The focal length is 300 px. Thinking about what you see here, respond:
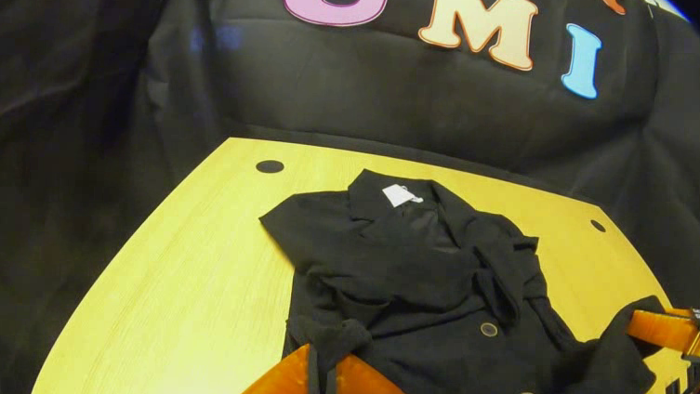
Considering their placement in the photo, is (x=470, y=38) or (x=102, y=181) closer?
(x=102, y=181)

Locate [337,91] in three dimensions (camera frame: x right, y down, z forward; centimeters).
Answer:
(-2.8, -32.7, 75.7)

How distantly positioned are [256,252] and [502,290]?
286 millimetres

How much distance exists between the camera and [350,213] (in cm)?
42.8

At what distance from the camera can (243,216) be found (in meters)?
0.387

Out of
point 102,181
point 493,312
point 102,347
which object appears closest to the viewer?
point 102,347

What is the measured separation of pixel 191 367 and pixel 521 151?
3.246 feet

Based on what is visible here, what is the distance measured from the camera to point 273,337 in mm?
232

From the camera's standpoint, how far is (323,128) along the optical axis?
2.688ft

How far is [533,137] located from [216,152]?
884mm

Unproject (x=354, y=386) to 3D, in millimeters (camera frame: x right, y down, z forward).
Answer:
(3, 83, 93)

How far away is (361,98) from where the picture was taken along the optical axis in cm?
76.5

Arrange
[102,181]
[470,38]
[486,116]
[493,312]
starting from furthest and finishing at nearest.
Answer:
[486,116] → [470,38] → [102,181] → [493,312]

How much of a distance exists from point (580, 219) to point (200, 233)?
0.833m

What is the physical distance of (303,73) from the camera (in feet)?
2.398

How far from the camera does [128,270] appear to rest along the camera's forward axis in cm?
25.6

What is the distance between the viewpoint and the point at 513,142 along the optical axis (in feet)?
2.641

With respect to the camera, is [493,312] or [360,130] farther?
[360,130]

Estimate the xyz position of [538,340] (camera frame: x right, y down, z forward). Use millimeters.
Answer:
(216, 171, 241)

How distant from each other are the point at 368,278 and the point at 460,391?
0.502 feet

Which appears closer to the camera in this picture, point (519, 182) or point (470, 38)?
point (470, 38)

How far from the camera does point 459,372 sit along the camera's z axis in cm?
20.8

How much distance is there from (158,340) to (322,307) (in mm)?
164
